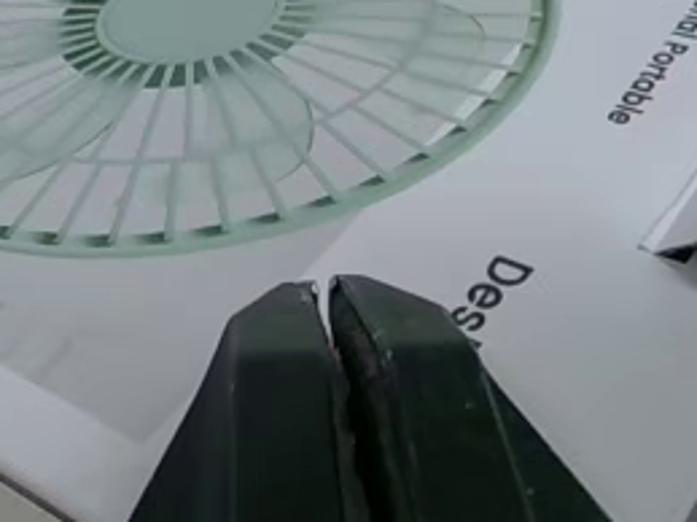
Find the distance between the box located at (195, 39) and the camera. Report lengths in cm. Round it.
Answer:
15
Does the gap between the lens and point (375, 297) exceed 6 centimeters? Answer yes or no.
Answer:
yes
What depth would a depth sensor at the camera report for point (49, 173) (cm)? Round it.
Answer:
13
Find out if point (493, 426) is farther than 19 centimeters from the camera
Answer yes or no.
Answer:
no
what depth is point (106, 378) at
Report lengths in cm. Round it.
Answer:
10
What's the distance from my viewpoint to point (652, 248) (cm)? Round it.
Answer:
11
